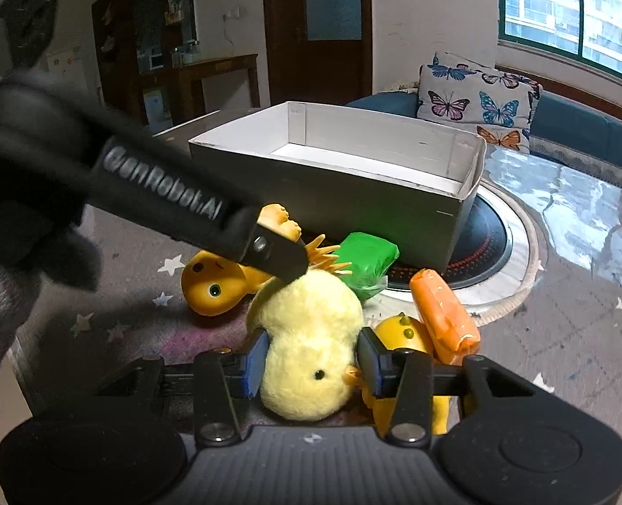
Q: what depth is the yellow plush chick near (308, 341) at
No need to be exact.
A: 13 centimetres.
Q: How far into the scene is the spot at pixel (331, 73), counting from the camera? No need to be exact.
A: 215 centimetres.
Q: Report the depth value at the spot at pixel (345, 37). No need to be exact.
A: 203 centimetres.
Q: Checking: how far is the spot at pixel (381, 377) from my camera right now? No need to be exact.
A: 9 centimetres.
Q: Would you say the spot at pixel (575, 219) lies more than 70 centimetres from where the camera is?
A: No.
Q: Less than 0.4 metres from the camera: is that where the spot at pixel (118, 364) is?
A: Yes.
